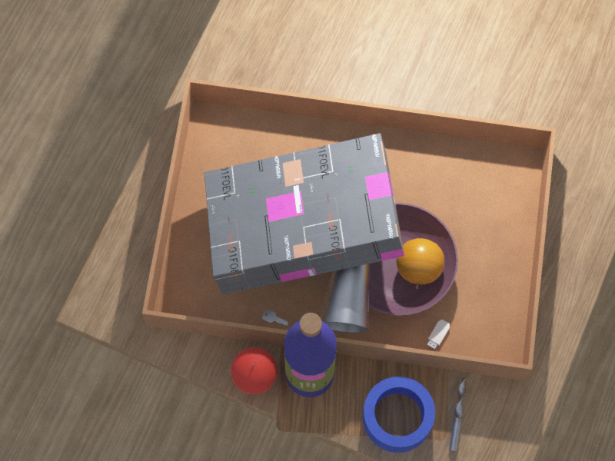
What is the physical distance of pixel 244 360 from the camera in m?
2.198

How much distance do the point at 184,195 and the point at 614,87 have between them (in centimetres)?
74.0

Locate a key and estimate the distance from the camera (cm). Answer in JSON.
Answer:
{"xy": [273, 318], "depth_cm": 228.0}

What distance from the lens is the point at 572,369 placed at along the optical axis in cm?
301.9

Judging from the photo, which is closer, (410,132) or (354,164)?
(354,164)

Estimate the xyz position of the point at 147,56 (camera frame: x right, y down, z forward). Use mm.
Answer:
(-361, -392, 3249)

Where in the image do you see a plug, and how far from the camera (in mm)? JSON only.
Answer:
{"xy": [438, 333], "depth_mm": 2267}

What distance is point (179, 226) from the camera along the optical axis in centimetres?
233.2

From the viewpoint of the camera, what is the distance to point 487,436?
2.226 meters

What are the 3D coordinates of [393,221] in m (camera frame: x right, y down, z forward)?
(0.128, -0.013, 2.150)

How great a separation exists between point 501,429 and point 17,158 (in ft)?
4.613

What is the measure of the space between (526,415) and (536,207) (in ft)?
1.124

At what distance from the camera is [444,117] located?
7.616ft

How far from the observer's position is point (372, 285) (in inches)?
90.38

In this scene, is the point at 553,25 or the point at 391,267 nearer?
the point at 391,267

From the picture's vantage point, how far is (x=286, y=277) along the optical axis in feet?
7.192

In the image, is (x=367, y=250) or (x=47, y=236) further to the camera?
(x=47, y=236)

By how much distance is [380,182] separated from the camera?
2.194 meters

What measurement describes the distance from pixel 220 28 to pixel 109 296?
0.503 m
